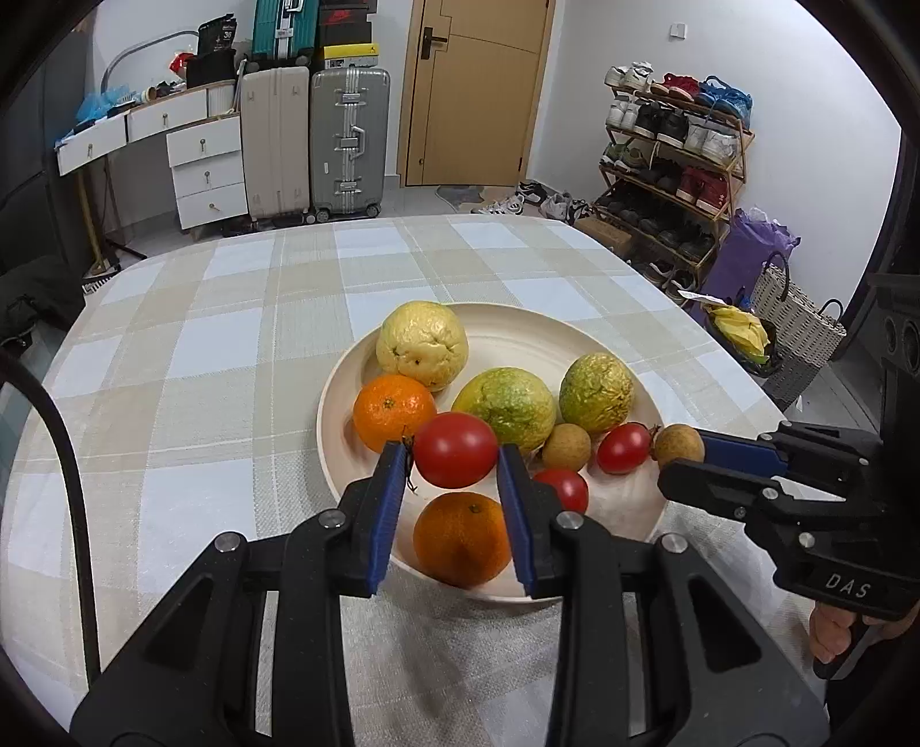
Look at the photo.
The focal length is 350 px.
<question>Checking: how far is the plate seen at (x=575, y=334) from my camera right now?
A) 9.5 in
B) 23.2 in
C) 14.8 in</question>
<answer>A</answer>
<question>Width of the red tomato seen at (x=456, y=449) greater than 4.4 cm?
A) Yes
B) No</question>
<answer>B</answer>
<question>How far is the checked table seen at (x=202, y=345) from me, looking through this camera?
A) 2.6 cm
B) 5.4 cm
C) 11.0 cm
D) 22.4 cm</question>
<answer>D</answer>
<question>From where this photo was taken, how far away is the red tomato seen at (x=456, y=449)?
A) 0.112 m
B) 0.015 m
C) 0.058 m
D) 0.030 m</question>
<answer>A</answer>
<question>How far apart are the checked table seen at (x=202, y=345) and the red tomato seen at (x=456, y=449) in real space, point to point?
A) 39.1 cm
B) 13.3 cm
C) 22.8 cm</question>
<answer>C</answer>
